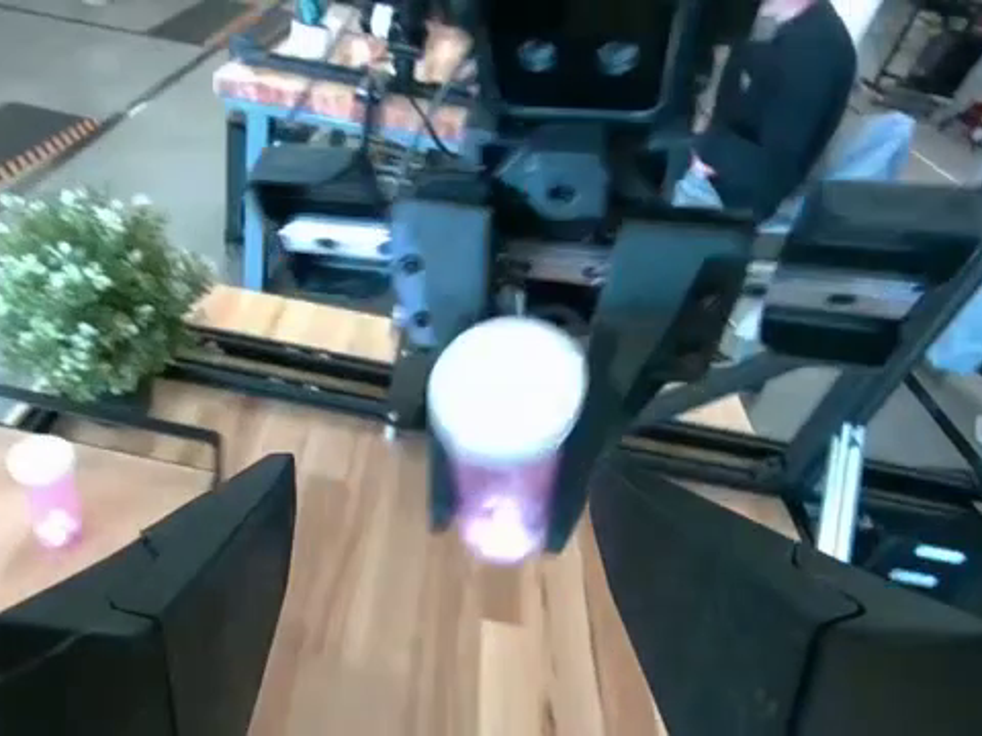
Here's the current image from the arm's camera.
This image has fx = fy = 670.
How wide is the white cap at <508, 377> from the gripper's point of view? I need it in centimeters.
2.9
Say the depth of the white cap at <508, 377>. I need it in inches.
4.7
